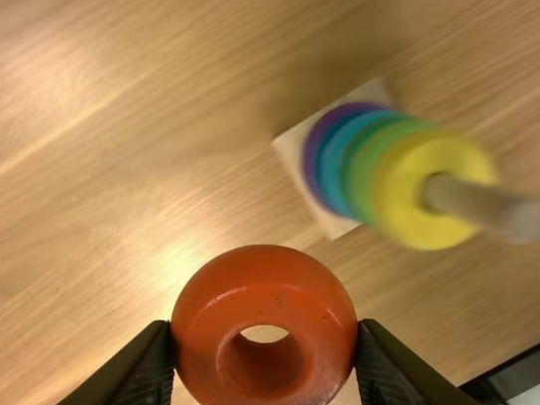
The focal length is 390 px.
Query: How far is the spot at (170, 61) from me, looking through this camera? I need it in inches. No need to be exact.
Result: 11 inches.
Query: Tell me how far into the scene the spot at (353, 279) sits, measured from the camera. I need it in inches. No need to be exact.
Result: 12 inches.
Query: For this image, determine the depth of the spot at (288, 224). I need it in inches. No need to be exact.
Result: 12 inches.
